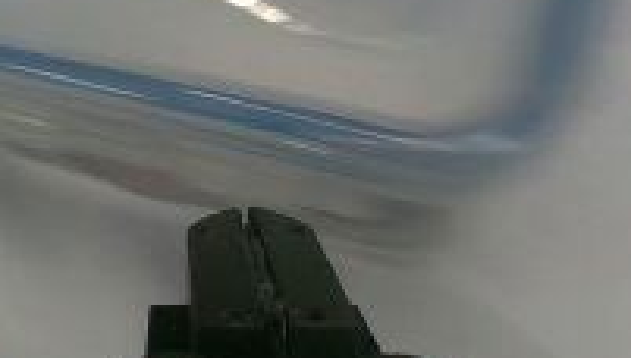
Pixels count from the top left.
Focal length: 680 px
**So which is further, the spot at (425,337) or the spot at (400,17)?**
The spot at (400,17)

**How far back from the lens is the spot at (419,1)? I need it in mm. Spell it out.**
One hundred sixty-nine millimetres

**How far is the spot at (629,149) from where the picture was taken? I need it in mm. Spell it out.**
One hundred fifty millimetres

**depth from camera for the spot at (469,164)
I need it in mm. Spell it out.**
One hundred forty-nine millimetres

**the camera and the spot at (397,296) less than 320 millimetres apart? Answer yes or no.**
Yes

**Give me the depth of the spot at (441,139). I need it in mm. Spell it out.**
One hundred fifty millimetres

